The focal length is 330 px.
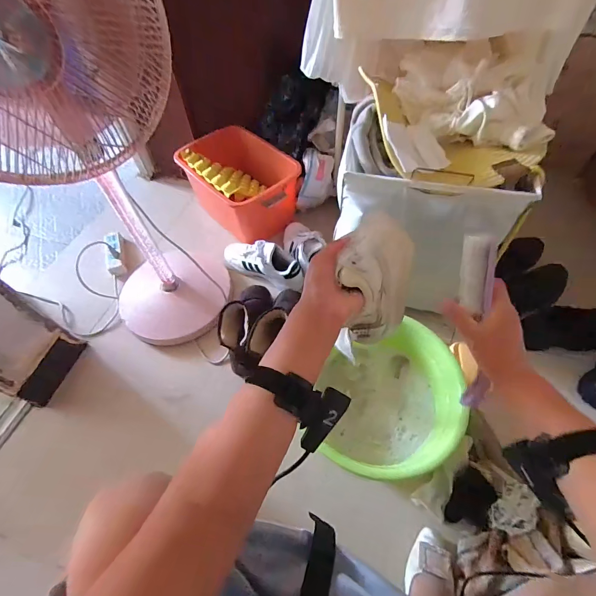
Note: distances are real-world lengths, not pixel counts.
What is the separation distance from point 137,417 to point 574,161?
1.780 m

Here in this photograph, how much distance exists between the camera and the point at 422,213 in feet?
2.169

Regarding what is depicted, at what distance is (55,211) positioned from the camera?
1.257 meters

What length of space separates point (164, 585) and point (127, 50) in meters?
0.579

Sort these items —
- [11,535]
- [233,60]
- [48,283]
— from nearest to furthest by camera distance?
[11,535] < [48,283] < [233,60]

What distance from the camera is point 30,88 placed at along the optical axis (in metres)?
0.408

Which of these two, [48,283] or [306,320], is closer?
[306,320]

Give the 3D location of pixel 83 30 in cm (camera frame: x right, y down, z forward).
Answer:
(-25.8, -32.2, 40.1)

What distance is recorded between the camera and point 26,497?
84.3cm

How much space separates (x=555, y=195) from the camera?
137.1 centimetres

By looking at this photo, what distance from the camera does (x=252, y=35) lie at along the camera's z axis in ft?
3.973

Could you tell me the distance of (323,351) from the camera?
14.91 inches

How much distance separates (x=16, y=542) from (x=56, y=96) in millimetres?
1033

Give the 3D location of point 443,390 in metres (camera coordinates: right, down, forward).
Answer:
(0.330, 0.209, 0.756)

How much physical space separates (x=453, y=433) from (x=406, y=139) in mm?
591

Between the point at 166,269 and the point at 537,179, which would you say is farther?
the point at 166,269

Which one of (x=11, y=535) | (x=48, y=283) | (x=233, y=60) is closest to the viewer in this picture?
(x=11, y=535)

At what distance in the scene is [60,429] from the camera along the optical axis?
0.874 m

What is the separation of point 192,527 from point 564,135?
172.9cm

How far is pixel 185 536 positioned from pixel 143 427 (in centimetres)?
74.5

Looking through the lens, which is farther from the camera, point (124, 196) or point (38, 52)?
point (124, 196)

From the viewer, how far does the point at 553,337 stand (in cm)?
88.1

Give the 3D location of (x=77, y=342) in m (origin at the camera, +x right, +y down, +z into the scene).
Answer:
(-0.623, 0.126, 0.942)
